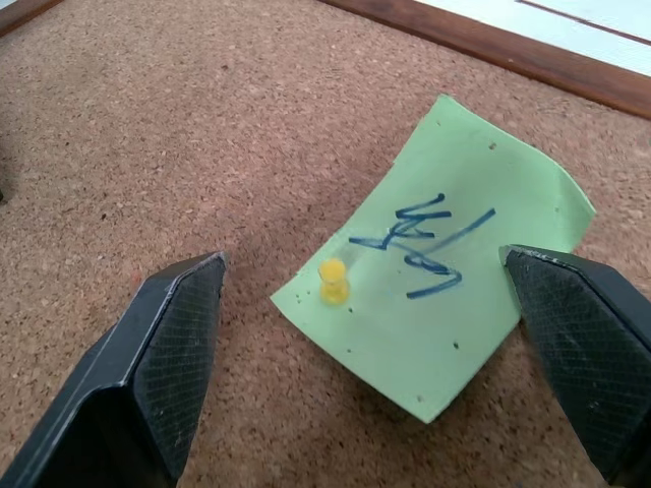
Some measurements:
What's the depth to the green note seen at (444, 265) (centimetres)? 10.7 centimeters
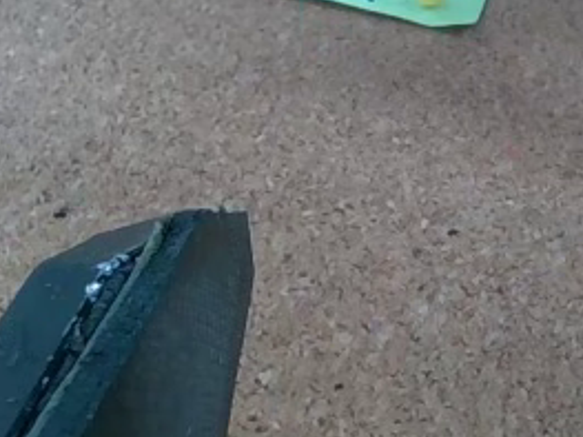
What's the depth to the spot at pixel (495, 373) (centimetres)? 15.7 centimeters
